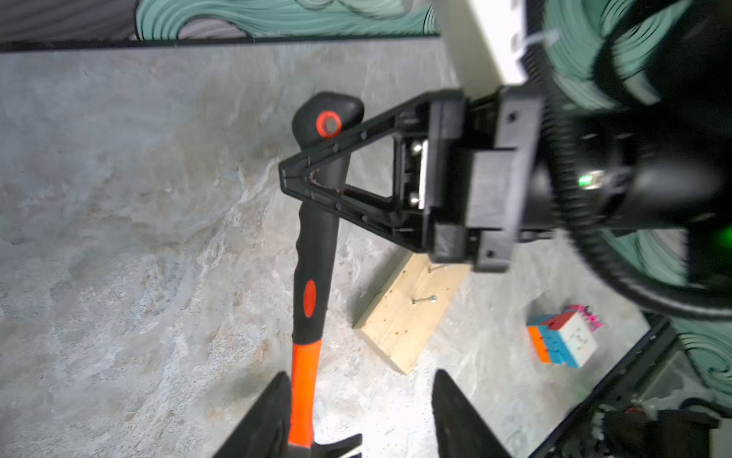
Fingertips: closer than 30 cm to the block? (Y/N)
Y

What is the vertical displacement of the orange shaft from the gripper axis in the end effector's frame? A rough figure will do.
Down by 7 cm

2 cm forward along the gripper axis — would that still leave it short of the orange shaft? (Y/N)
Y

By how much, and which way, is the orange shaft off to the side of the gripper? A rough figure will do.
Left by 4 cm

